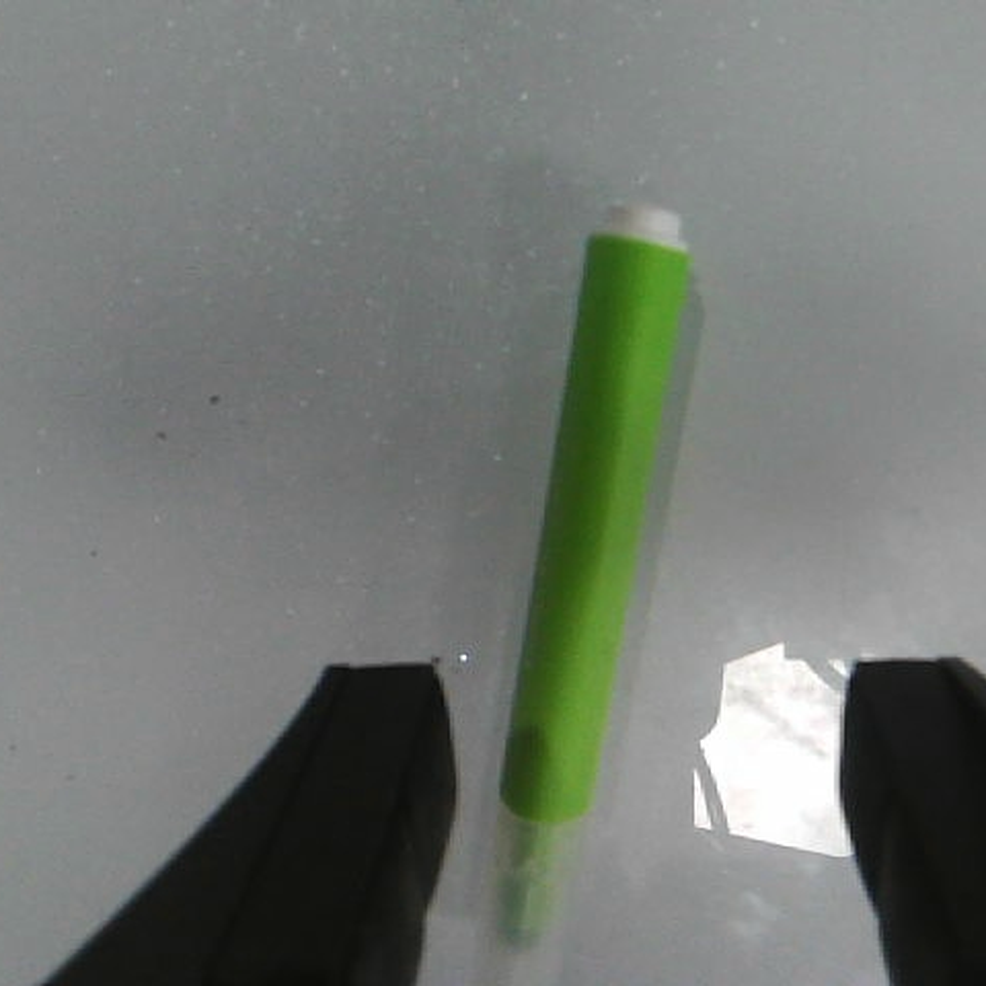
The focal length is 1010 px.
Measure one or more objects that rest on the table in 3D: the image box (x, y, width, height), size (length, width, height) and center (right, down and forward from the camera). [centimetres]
1. green marker: [501, 207, 187, 734], [12.4, 1.6, 1.9], [1.4, 1.7, 15.9] cm

